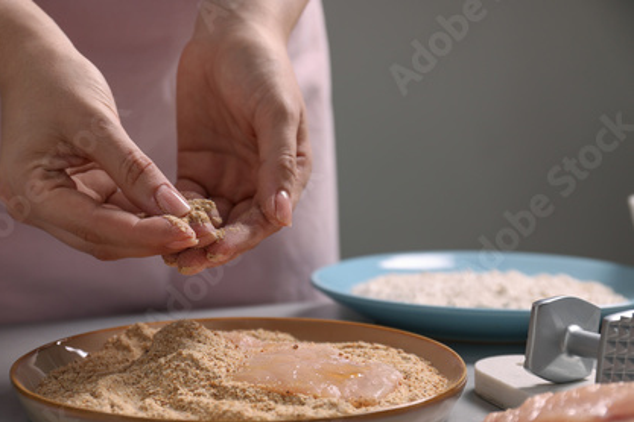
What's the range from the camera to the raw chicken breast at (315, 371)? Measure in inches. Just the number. 28.9
